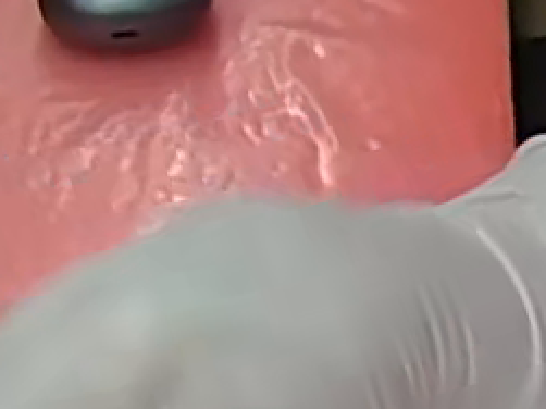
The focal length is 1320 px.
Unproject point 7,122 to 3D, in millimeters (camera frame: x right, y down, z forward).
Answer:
(-84, -26, 414)

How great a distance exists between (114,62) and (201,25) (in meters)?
0.031

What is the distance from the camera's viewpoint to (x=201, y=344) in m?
0.164

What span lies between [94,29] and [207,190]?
6.9 cm

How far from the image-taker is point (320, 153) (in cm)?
40.6

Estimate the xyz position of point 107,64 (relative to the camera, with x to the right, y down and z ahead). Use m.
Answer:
(-0.054, -0.046, 0.426)

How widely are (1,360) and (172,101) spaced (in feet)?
0.814

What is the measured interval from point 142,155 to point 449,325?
24.0 cm

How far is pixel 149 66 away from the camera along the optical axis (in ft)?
1.395

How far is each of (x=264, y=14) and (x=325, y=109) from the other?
0.171 feet

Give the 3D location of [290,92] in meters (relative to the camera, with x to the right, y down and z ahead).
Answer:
(0.006, -0.036, 0.425)

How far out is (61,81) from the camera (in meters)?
0.424

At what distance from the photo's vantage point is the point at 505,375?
17.8 centimetres

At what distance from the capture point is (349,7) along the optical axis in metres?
0.452

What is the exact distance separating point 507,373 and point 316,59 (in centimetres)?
26.4

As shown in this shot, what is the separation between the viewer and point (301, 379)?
15.7 centimetres

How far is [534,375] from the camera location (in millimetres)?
180

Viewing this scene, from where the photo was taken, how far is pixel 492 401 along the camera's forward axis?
0.177 metres
